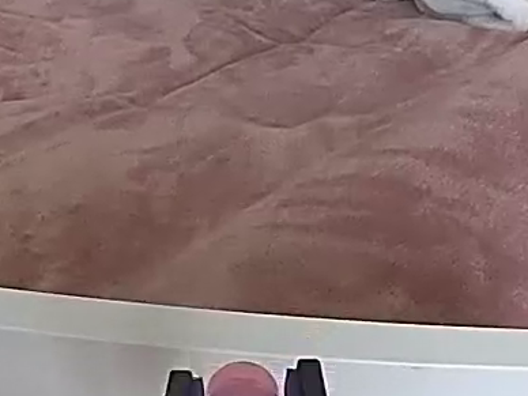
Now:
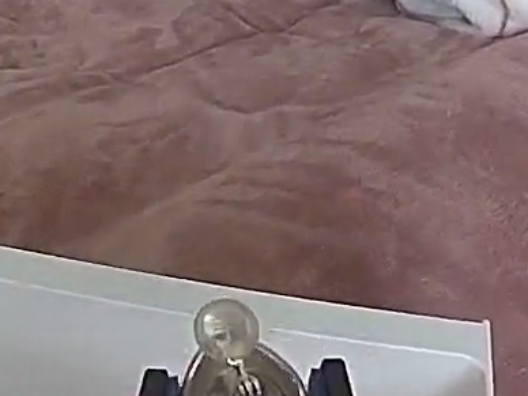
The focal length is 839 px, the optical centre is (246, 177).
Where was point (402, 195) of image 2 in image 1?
[477, 203]
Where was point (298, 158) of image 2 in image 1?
[358, 172]
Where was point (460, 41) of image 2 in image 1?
[494, 38]
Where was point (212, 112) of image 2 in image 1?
[250, 130]
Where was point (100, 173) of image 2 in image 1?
[137, 205]
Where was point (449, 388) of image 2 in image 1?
out of view
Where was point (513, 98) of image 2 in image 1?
out of view
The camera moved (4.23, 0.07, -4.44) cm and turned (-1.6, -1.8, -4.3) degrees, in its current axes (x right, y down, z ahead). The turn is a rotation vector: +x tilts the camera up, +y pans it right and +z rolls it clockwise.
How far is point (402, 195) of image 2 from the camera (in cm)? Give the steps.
In image 1: (477, 203)
Lens distortion: too large to triangulate
Depth by eye: about 44.5 cm
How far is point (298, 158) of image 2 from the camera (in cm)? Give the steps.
In image 1: (358, 172)
Lens distortion: small
With the camera's turn undone = (358, 172) rotated by (1.6, 1.8, 4.3) degrees = (386, 158)
Parallax in x = 386 - 298 = 88 px
Pixels from centre = 386 - 246 = 140 px
Depth = (focal length * move right - pixels from centre * move ahead) / parallax = (839 * 4.23 - 140 * (-4.44)) / 88 = (3548.97 - (-621.6)) / 88 = 4170.57 / 88 = 47.4 cm
